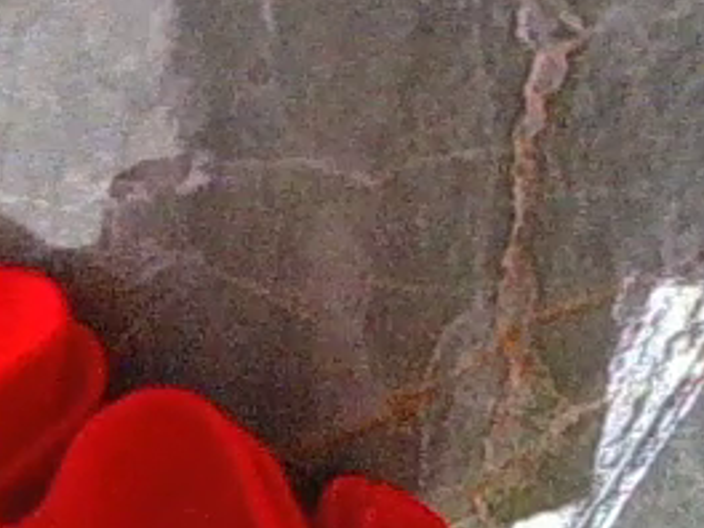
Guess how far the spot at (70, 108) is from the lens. About 7.6 cm.
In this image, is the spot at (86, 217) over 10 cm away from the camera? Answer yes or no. No
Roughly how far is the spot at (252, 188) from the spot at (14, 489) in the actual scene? Approximately 3.4 cm.
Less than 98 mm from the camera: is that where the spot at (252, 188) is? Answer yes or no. Yes
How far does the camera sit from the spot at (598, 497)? 9.0 cm.
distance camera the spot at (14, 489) Roughly 8.9 cm.
